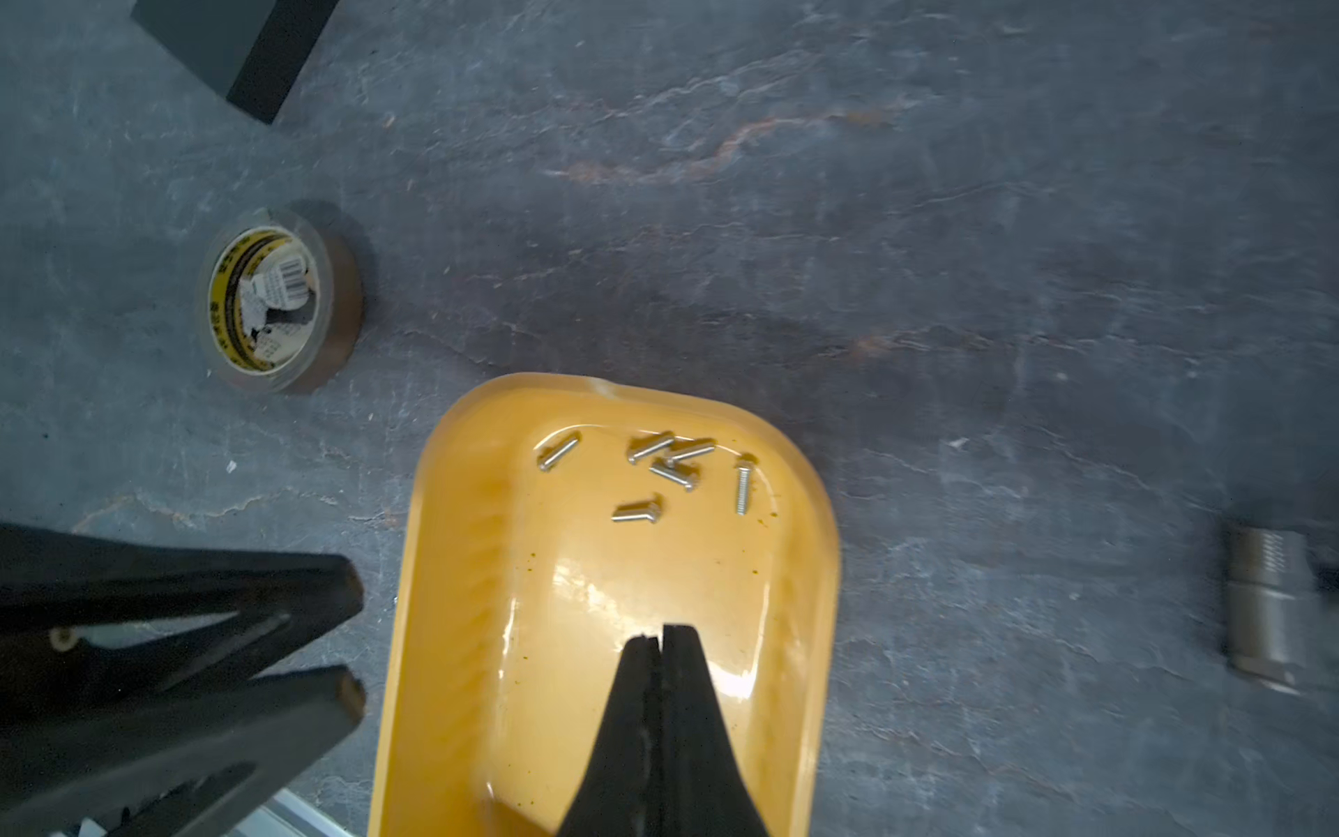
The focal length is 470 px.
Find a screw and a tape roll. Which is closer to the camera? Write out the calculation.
Screw: pixel (551, 455), depth ≈ 24.2 cm
Tape roll: pixel (281, 289), depth ≈ 27.2 cm
Compare the depths: 24.2 < 27.2
Closer: screw
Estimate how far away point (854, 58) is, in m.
0.222
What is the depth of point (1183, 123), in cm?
19.4
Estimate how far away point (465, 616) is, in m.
0.225
